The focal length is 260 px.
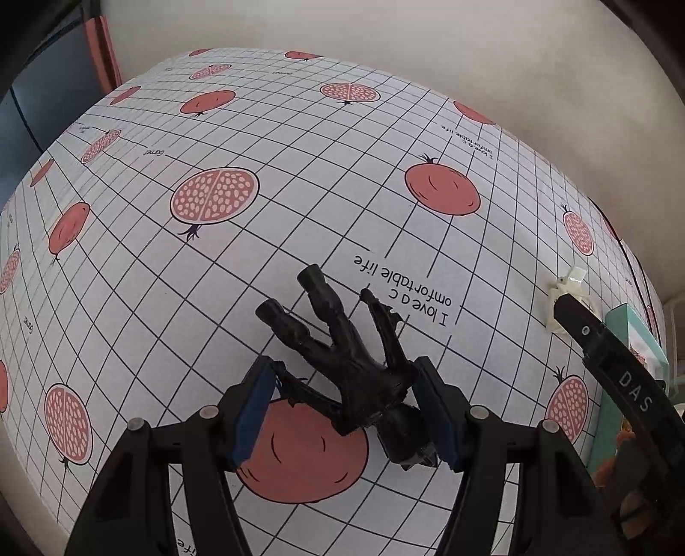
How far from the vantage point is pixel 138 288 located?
0.136 m

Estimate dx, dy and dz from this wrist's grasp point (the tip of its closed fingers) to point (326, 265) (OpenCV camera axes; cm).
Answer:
(-0.9, -5.2, 2.6)

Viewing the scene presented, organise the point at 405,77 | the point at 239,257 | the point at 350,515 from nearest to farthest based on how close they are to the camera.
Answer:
the point at 350,515 → the point at 239,257 → the point at 405,77

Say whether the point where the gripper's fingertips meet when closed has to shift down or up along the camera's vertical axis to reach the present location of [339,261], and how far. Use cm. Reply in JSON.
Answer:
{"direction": "up", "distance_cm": 5.5}

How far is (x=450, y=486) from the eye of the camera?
0.113 m

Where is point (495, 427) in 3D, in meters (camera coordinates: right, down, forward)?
(0.047, 0.041, 0.064)

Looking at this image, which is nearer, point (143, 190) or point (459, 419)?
point (459, 419)

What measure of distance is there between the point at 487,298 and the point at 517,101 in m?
0.377

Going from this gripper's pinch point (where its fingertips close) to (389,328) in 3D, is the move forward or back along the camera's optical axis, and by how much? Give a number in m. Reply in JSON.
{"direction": "back", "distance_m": 0.020}

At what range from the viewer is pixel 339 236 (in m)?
0.165

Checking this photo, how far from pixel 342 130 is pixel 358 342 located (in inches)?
7.87

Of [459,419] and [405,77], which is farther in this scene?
[405,77]

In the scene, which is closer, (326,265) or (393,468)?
(393,468)

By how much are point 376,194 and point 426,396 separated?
144mm

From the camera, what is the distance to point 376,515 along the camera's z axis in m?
0.105

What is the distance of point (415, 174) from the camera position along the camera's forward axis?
19.7cm

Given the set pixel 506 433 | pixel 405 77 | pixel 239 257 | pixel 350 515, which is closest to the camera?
pixel 506 433

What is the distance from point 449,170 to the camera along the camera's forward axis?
0.206m

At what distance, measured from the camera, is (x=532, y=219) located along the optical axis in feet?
0.659

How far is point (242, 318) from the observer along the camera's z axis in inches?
5.45

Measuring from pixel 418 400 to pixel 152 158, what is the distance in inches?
11.45

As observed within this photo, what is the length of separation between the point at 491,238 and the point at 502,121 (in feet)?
1.036

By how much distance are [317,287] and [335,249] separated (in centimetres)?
5.8

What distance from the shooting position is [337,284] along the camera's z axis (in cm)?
15.2

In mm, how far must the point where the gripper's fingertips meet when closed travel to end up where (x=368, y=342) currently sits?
20

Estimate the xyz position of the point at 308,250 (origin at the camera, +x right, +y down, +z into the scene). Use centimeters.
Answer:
(-2.0, -2.7, 15.8)

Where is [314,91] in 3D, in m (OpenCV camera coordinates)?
(-0.032, -0.239, 0.241)
